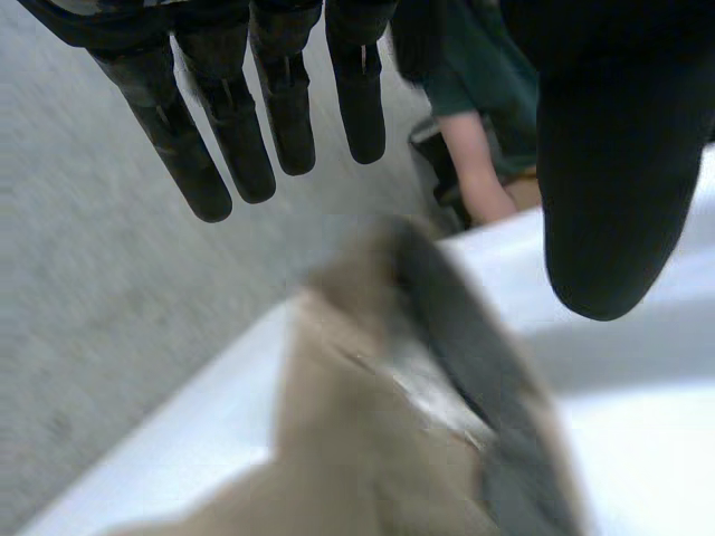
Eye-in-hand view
Find which of the point at <205, 485> and the point at <10, 277> lies farther from the camera.
A) the point at <10, 277>
B) the point at <205, 485>
Answer:
A)
Find which of the point at <216, 413> and the point at <103, 271> lies farther from the camera.
A) the point at <216, 413>
B) the point at <103, 271>
Answer:
B)
Find which of the point at <49, 344> and the point at <108, 230> lies farther from the camera.
A) the point at <49, 344>
B) the point at <108, 230>
Answer:
B)
What is the true 3D distance from the point at <10, 277> to the point at <216, 413>?
A) 16.7cm
B) 32.5cm
C) 63.2cm
Answer:
B)
Estimate the camera's range to the point at <20, 60>.
A) 65.7cm
B) 46.7cm
Answer:
A)
What's the distance between the point at <20, 60> and the point at <103, 271>?
A) 18.3cm
B) 34.1cm
Answer:
B)
What is the true 3D distance from the point at <49, 344> to the point at <108, 230>?
A) 10.8cm
B) 19.5cm
Answer:
B)
